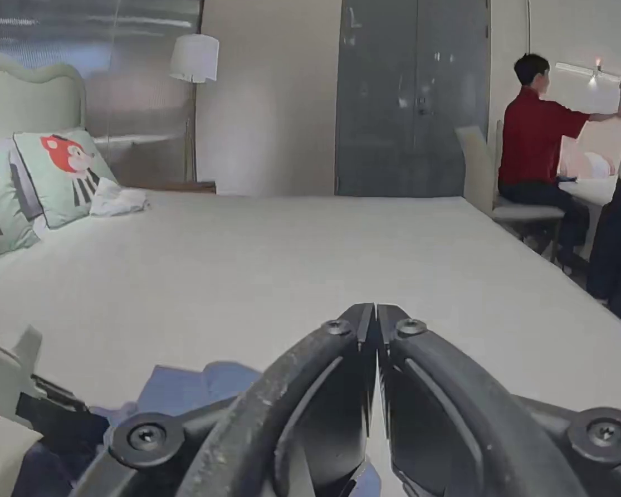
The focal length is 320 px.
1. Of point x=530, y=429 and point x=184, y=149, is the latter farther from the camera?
Yep.
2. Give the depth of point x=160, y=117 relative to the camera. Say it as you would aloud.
Two hundred twenty-two centimetres.
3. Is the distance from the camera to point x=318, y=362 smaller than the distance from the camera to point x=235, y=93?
Yep.
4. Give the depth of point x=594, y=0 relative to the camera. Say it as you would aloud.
One hundred sixty-two centimetres.
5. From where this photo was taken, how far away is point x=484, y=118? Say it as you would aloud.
Two hundred thirty-nine centimetres.
